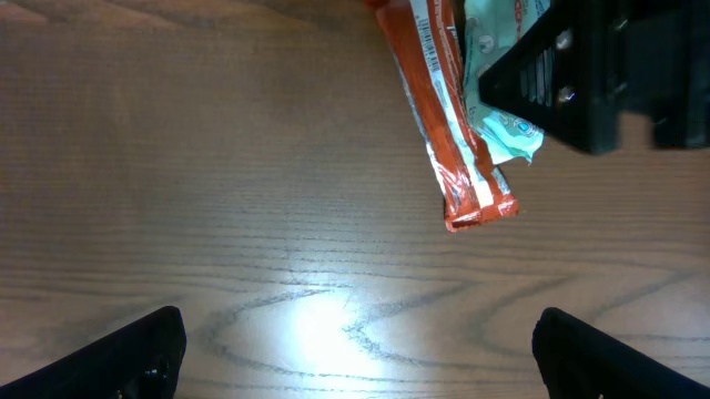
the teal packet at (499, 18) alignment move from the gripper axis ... right: 3.4in, up: 3.0in
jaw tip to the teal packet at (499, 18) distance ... 8.1in
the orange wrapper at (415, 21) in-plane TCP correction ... right: 1.4in, up: 2.9in
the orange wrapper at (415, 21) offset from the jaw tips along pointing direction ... 6.6in
